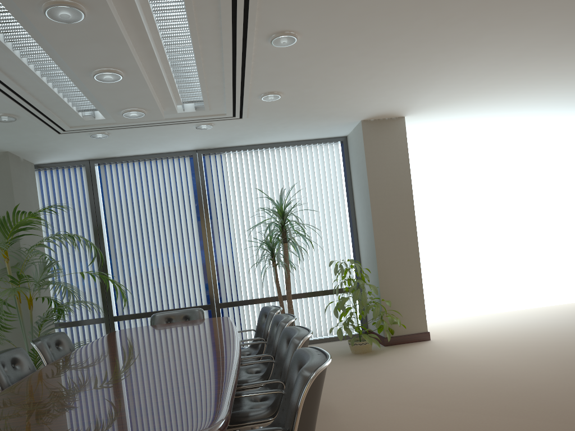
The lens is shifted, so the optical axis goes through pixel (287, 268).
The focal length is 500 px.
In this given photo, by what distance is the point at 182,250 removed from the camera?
7.29m

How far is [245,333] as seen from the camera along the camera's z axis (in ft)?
24.3

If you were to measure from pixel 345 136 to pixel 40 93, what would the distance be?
4.32 meters

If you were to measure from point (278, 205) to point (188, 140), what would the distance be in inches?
57.8

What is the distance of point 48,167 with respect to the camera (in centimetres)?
698

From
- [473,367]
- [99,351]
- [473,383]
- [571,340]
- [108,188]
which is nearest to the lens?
[99,351]

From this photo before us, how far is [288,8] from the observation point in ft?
11.1

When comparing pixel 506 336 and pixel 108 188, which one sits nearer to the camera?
pixel 506 336

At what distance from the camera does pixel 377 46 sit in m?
4.20

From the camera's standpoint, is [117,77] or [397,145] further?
[397,145]

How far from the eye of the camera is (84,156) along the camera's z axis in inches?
268

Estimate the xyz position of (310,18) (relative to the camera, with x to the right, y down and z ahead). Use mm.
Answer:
(163, -1789, 3551)

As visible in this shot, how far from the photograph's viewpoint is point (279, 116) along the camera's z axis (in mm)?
5956

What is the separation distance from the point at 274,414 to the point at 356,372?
255cm

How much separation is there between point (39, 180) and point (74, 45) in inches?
179

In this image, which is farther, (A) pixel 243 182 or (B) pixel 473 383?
(A) pixel 243 182

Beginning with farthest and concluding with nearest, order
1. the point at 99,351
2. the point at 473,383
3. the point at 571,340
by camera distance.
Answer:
the point at 571,340 > the point at 473,383 > the point at 99,351

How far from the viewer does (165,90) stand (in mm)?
4357

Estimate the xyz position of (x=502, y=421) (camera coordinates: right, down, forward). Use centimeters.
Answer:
(156, 111, 359)

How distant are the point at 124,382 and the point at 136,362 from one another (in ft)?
2.01

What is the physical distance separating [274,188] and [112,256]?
102 inches

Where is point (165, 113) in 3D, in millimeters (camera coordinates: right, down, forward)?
(-1234, -1569, 5024)

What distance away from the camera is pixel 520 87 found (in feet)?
19.3
